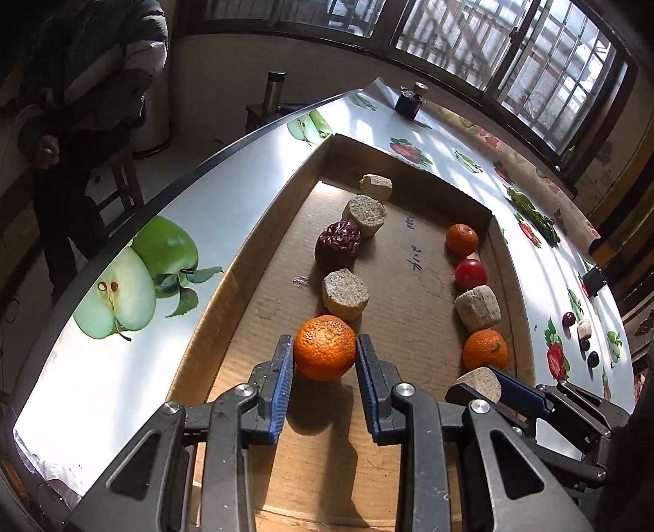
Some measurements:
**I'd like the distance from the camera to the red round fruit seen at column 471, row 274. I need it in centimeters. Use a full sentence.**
In this image, the depth of the red round fruit seen at column 471, row 274 is roughly 18.0cm.

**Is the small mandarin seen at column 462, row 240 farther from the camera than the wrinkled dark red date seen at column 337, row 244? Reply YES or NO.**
YES

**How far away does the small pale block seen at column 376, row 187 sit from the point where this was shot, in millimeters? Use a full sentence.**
In this image, the depth of the small pale block seen at column 376, row 187 is roughly 214mm.

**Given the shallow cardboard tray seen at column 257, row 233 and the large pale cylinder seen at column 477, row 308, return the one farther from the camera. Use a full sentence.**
Given the shallow cardboard tray seen at column 257, row 233 and the large pale cylinder seen at column 477, row 308, the farther one from the lens is the large pale cylinder.

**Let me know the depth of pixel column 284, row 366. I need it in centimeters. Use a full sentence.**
Measured from the camera, pixel column 284, row 366 is 9.5cm away.

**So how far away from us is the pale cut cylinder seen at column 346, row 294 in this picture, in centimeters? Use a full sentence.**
The pale cut cylinder seen at column 346, row 294 appears at a camera distance of 14.3cm.

